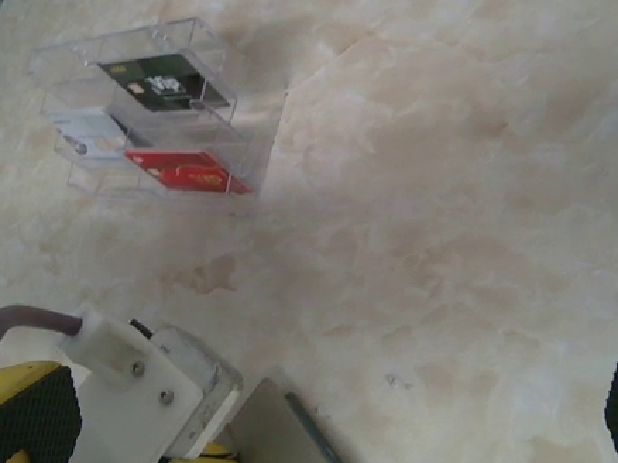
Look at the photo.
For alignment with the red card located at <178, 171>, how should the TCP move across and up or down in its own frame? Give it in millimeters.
The gripper should go 119 millimeters left and 101 millimeters down.

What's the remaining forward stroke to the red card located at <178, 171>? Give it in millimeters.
303 millimeters forward.

